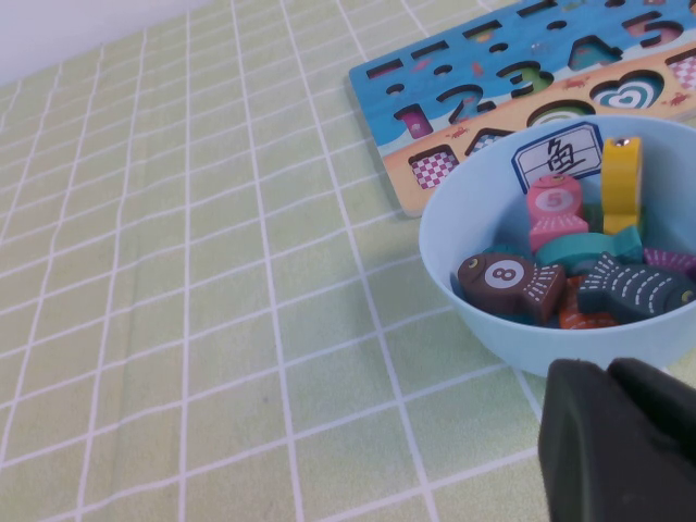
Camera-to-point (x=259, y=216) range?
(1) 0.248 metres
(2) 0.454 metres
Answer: (2)
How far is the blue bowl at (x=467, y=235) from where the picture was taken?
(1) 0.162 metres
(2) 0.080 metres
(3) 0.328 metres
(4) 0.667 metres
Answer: (3)
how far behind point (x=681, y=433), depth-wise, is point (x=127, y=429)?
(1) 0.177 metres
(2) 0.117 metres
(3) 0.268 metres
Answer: (3)
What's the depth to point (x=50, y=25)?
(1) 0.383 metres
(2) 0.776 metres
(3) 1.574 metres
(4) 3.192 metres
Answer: (2)
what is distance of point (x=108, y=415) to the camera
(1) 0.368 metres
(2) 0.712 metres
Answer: (1)
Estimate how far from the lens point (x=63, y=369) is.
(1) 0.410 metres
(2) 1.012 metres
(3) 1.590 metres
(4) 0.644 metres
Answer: (1)
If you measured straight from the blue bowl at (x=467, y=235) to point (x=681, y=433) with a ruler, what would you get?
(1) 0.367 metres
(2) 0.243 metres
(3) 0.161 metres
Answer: (2)
